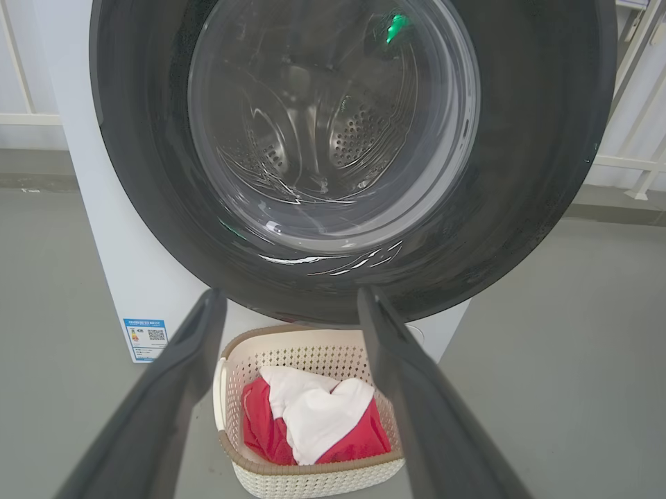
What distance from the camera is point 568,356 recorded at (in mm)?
926

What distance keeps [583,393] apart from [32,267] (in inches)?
52.15

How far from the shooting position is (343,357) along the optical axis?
2.074 feet

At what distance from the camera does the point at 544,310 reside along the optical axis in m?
1.08

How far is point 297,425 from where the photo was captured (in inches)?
18.10

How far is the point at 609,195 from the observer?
1.68 meters

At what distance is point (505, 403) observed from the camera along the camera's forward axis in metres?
0.74

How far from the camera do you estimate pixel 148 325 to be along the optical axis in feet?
1.78

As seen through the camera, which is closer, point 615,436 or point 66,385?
point 66,385

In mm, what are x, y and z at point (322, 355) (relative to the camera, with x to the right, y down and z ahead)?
(-20, 200, 624)

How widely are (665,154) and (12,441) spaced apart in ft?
7.82

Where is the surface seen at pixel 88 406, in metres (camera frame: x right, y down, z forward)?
(-0.397, 0.257, 0.486)

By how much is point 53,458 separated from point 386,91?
2.250 ft

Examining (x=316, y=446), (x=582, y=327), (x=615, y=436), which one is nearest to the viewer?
(x=316, y=446)

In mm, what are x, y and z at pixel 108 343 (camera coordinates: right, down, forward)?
(-431, 181, 590)

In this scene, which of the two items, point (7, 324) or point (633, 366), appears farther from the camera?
point (633, 366)

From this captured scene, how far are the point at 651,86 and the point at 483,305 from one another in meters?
1.31

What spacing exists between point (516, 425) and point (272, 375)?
512 millimetres

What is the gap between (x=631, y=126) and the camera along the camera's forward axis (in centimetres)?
158.1

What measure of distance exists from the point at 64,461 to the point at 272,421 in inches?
12.11

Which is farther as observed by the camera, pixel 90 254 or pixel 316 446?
pixel 90 254

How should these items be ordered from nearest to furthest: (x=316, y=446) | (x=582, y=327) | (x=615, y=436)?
(x=316, y=446)
(x=615, y=436)
(x=582, y=327)

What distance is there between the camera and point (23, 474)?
0.39 metres
